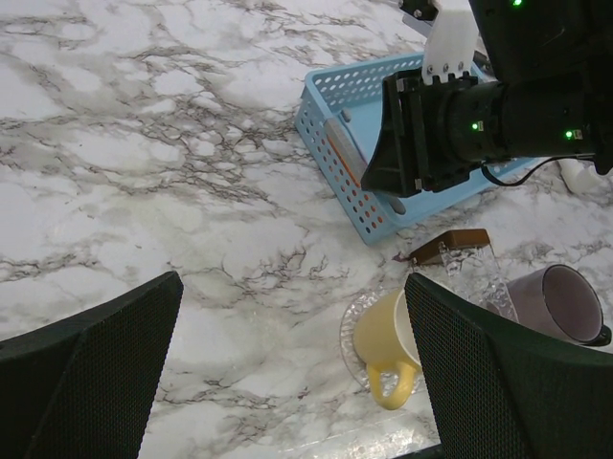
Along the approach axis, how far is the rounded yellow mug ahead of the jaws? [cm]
The along-axis distance from the fingertips to the rounded yellow mug works out to 6.1 centimetres.
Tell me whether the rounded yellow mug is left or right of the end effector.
The rounded yellow mug lies to the gripper's right.
